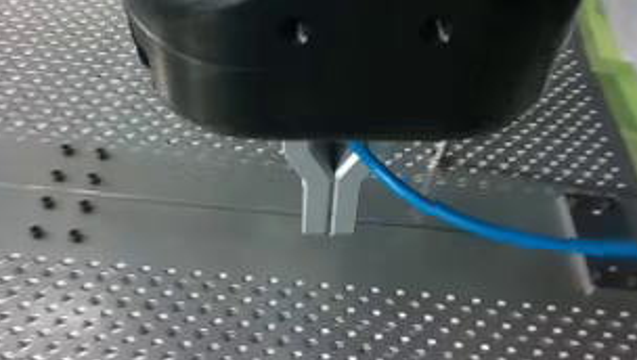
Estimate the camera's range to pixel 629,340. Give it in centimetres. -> approx. 50.4 cm
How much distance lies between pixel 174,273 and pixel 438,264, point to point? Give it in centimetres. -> approx. 21.4 cm
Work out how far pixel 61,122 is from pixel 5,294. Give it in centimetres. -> approx. 18.1 cm
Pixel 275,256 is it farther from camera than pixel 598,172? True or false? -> false
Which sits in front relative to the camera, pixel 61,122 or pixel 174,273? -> pixel 174,273
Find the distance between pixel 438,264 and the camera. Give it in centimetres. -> approx. 52.8 cm
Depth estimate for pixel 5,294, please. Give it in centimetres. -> approx. 45.6 cm
